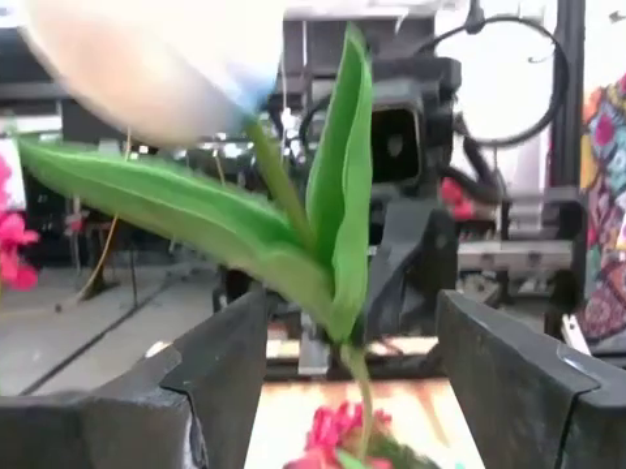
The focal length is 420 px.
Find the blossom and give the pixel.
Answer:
(154, 59)

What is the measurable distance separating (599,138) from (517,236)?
10.401 feet

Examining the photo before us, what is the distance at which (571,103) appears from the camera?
68.1 cm

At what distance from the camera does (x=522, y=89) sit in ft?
12.492

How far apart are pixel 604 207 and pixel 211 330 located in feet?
10.736

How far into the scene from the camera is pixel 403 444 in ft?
1.691

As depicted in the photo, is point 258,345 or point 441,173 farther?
point 441,173

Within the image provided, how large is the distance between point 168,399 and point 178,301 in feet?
13.622

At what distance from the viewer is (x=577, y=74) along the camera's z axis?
676mm

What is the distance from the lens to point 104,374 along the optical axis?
2558mm

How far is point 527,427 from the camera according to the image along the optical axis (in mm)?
69

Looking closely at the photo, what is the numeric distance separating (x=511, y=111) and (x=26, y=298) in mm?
5013

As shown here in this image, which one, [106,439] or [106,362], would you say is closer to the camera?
[106,439]

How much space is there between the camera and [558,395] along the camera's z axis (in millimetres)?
61

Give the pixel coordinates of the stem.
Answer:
[355, 371]

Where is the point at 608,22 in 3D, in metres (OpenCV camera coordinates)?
(2.589, -1.859, 3.679)

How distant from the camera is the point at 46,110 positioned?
4617mm

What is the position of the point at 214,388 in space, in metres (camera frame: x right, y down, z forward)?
(-0.016, 0.025, 0.067)

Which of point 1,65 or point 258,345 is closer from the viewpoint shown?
point 258,345
